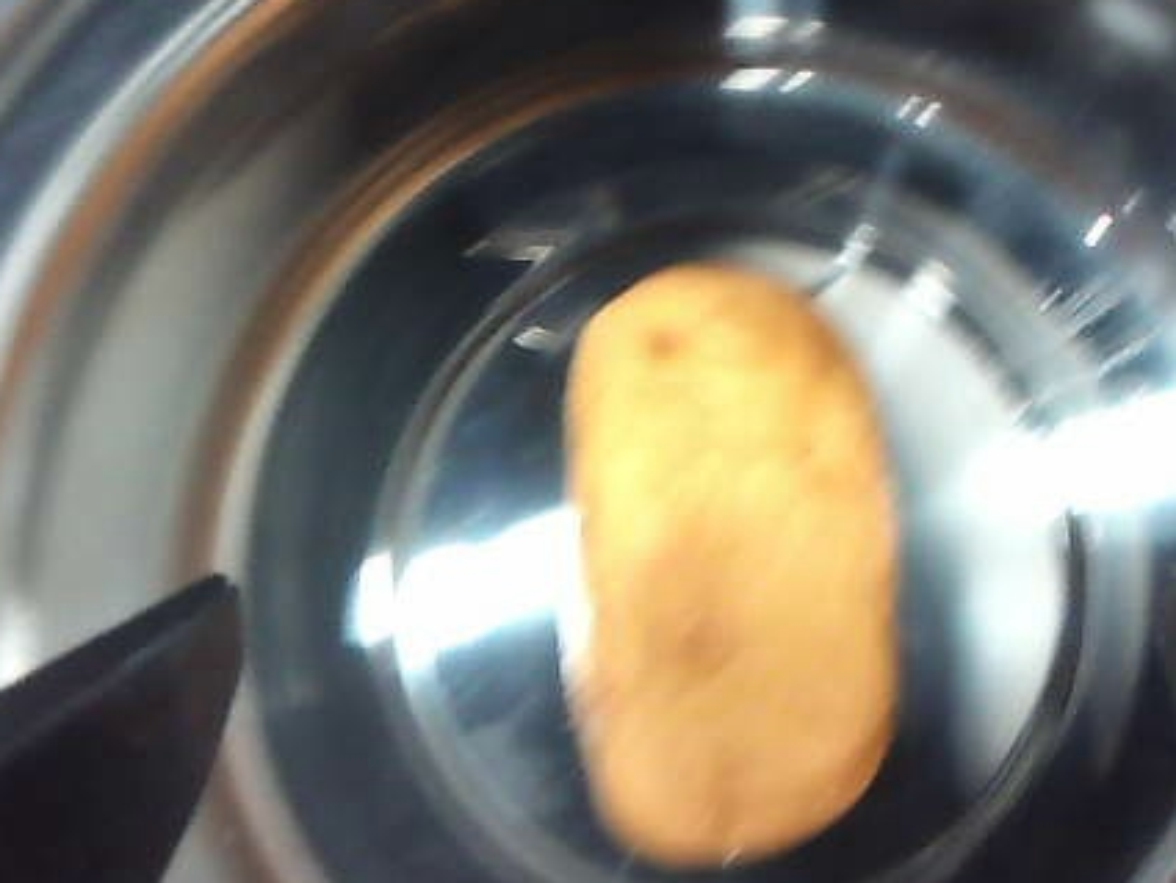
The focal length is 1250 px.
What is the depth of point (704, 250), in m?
0.25
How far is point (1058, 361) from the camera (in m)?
0.23
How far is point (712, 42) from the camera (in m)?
0.22
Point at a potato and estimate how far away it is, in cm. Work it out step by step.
Position in the image: (737, 668)
Opposite edges: (729, 269), (736, 858)
Apparent size = √((736 − 729)² + (858 − 269)²) = 589 px
Physical size ≈ 8.9 cm
Depth = focal length × physical size ÷ apparent size = 1250 × 8.9 ÷ 589 = 18.9 cm
